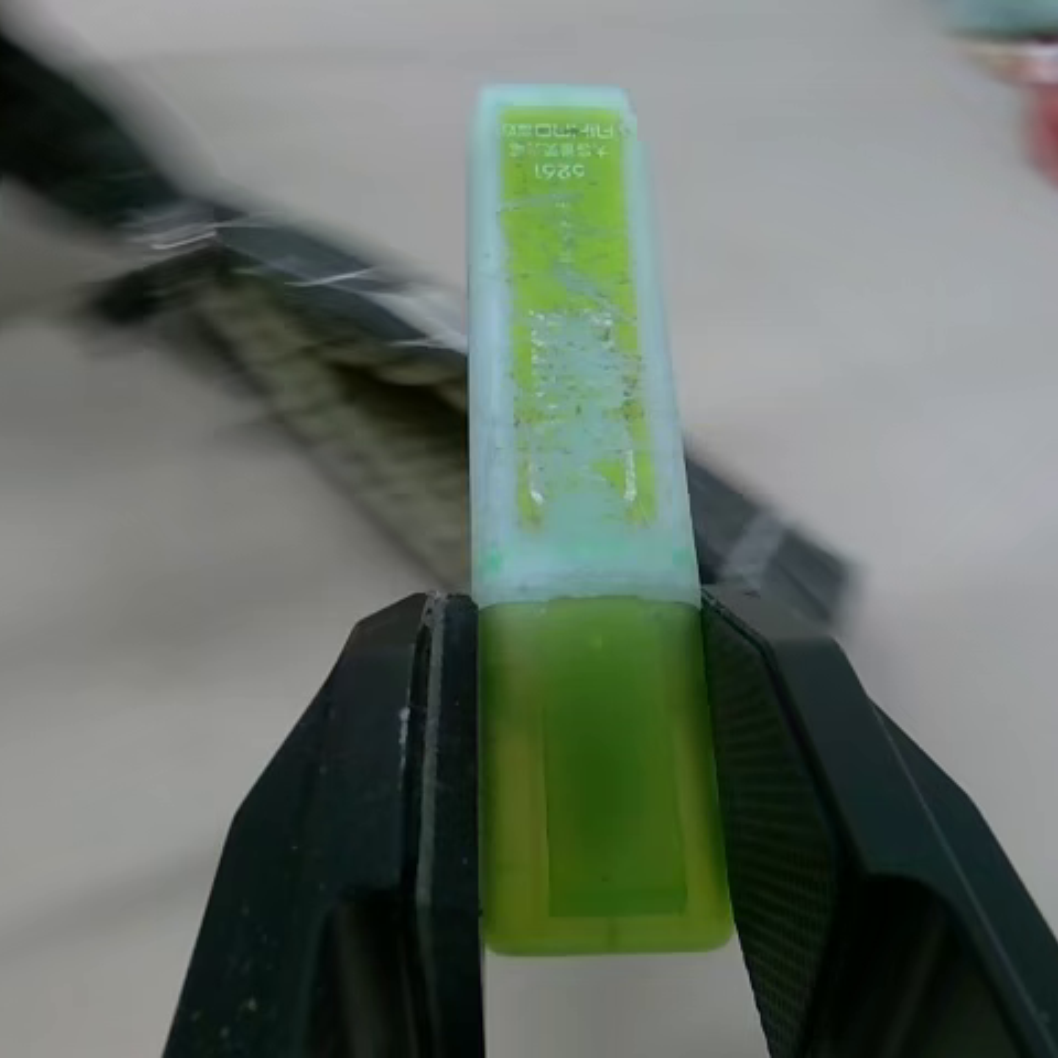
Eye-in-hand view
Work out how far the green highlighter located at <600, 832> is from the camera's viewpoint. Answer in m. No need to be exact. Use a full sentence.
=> The green highlighter located at <600, 832> is at a depth of 0.08 meters.
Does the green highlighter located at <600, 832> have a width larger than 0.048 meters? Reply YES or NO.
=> NO
